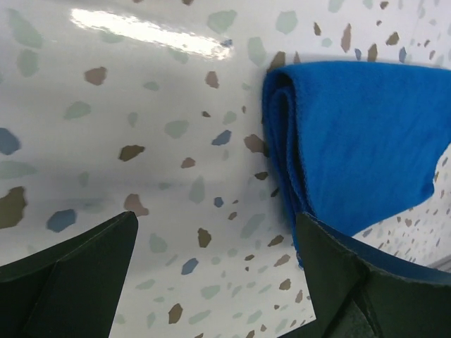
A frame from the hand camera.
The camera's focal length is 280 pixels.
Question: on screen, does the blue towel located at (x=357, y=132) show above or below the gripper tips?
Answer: above

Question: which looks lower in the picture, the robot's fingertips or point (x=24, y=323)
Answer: point (x=24, y=323)

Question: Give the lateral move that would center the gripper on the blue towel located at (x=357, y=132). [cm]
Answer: 12 cm right

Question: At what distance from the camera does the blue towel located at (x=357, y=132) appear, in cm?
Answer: 25 cm

